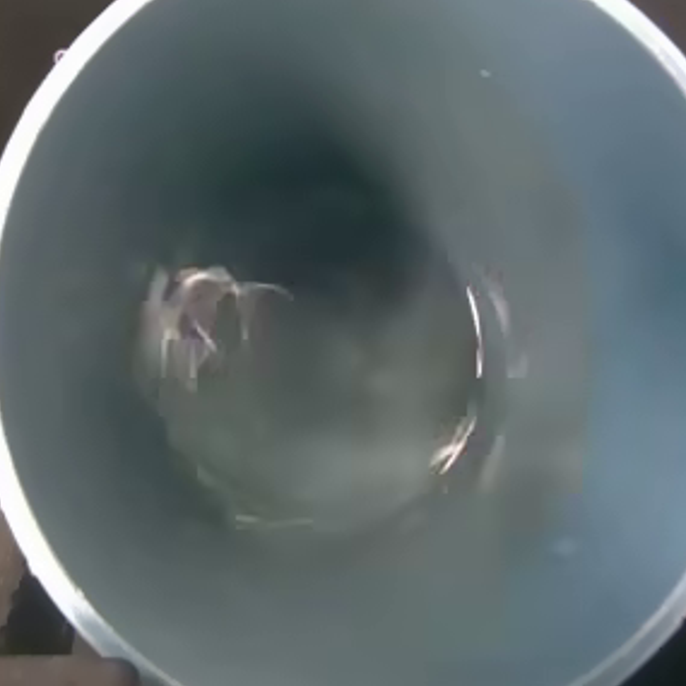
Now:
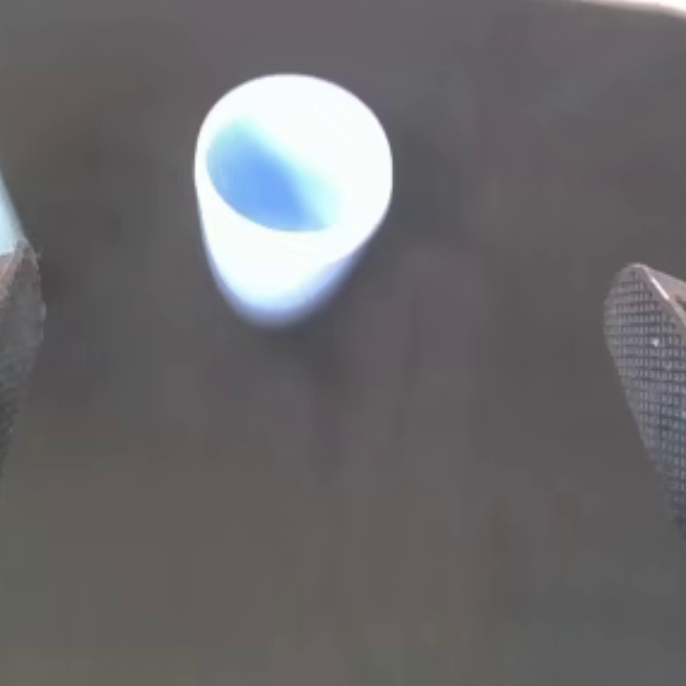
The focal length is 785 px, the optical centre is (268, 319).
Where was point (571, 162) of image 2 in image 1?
out of view
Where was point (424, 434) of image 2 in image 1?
out of view
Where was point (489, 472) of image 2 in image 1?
out of view
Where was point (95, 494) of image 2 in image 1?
out of view
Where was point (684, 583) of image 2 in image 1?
out of view
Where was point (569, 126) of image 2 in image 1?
out of view
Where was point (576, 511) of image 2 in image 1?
out of view
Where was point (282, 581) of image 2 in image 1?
out of view
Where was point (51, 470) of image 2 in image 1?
out of view
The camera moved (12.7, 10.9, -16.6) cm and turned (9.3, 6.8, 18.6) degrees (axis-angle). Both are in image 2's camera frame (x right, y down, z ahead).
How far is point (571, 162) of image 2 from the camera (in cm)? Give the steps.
In image 1: out of view, so can't triangulate
Depth ≈ 45.2 cm
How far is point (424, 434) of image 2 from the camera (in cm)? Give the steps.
In image 1: out of view, so can't triangulate
Depth ≈ 38.3 cm
